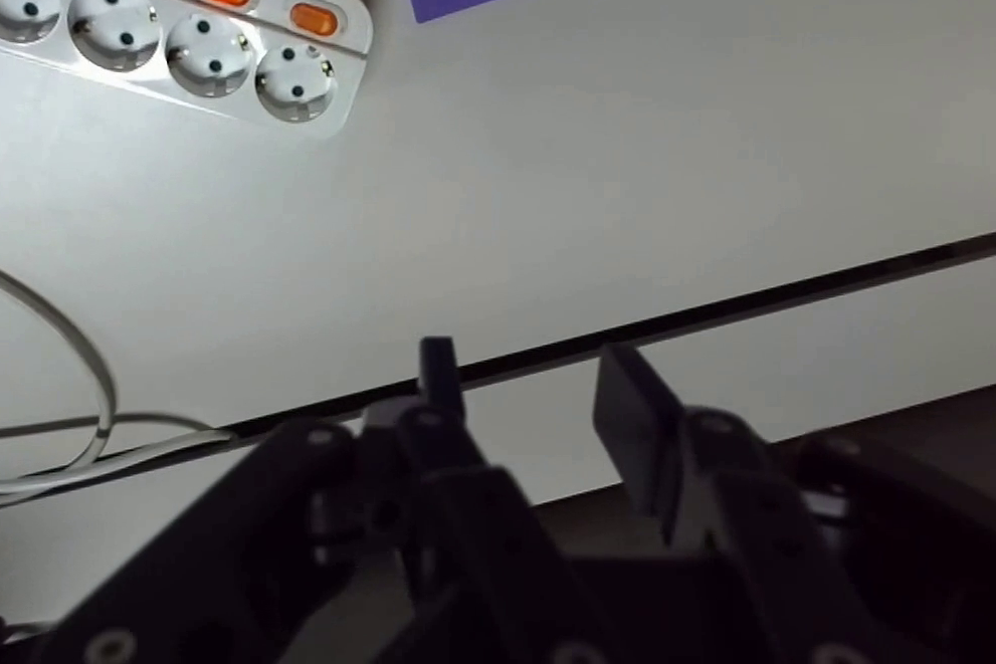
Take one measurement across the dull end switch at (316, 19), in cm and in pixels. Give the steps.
Physical size ~ 2.3 cm
Edges: (292, 9), (338, 29)
Size in the image = sqrt((338 - 292)**2 + (29 - 9)**2) = 50 px
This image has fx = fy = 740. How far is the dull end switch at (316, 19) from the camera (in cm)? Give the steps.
Depth = focal length * physical size / size in the image = 740 * 2.3 / 50 = 34.0 cm
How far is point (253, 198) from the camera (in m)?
0.43
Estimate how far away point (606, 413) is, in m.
0.17
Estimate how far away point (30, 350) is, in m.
0.45
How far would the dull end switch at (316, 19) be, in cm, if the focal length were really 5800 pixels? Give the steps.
Depth = focal length * physical size / size in the image = 5800 * 2.3 / 50 = 266.8 cm
